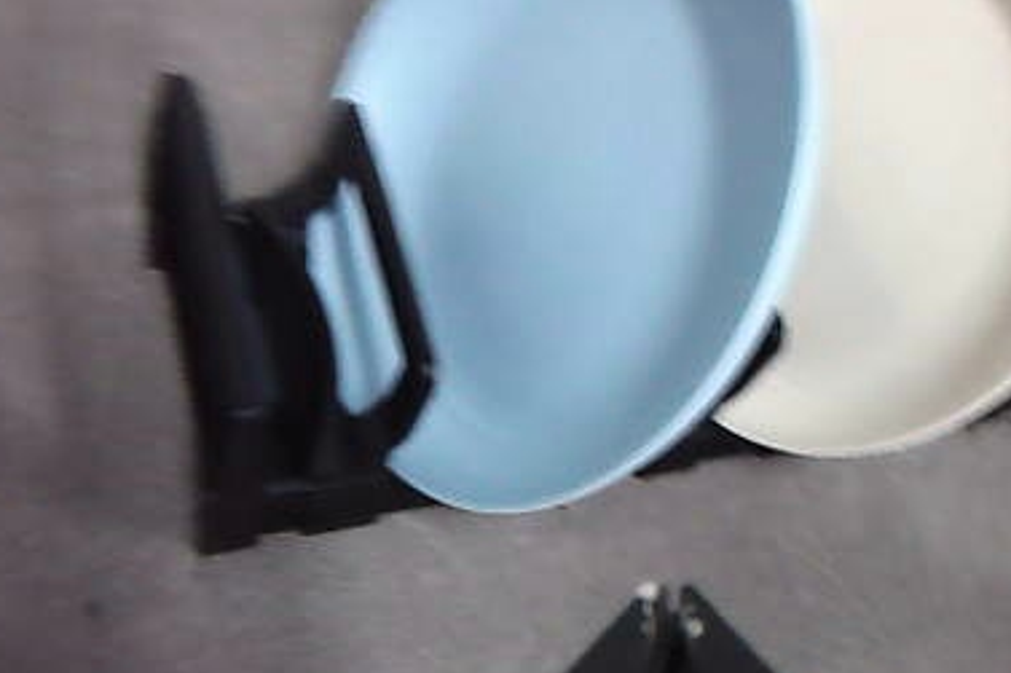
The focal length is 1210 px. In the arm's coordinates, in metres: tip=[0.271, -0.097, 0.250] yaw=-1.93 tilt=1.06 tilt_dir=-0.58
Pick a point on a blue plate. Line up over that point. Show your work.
Blue plate: at (580, 84)
Spot straight below the gripper: below the image
Offset right in the image ≈ 0.020 m
Offset up in the image ≈ 0.251 m
Image right, in the arm's axes = (cos(yaw), sin(yaw)) = (cos(-1.93), sin(-1.93)) = (-0.352, -0.936)
Image up, in the arm's axes = (-sin(yaw), cos(yaw)) = (0.936, -0.352)
Move = offset right × image right + offset up × image up = 0.020 × (-0.352, -0.936) + 0.251 × (0.936, -0.352) = (0.228, -0.107) m
New position = tip + move = (0.271, -0.097) + (0.228, -0.107) = (0.499, -0.204) m
Length of the move = √(0.228² + (-0.107)²) = 0.252 m
Lined up to begin with (within 0.02 m)? 0.252 ≥ 0.02, so no
